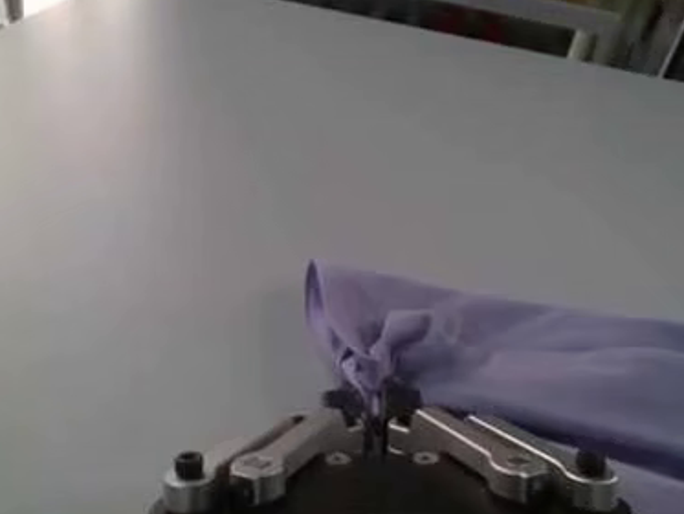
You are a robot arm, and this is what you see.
**Question:** Tell me the distance between the spot at pixel column 70, row 98 and the spot at pixel column 13, row 480.
Options: 15.0 cm | 24.7 cm
**Answer:** 24.7 cm

**Question:** Work out how far the spot at pixel column 110, row 116 is from the camera's viewpoint.
Options: 34.8 cm | 16.5 cm | 3.7 cm | 7.9 cm
**Answer:** 34.8 cm

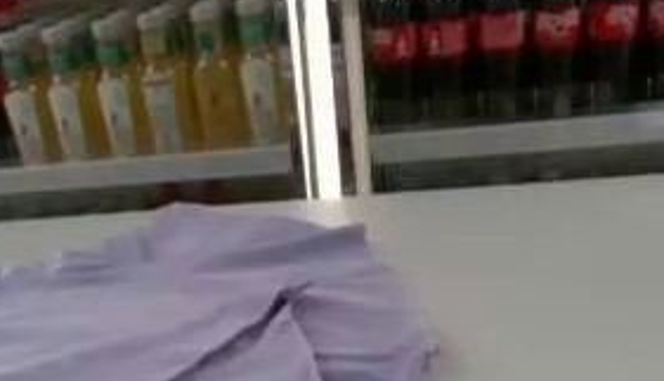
**Question:** Tell me the distance between the spot at pixel column 164, row 5 and the spot at pixel column 613, row 93.
Options: 64.2 cm | 35.4 cm
**Answer:** 64.2 cm

**Question:** Work out how far the spot at pixel column 395, row 197 is from the camera's viewpoint.
Options: 14.4 cm | 119.2 cm | 59.0 cm | 29.2 cm
**Answer:** 59.0 cm

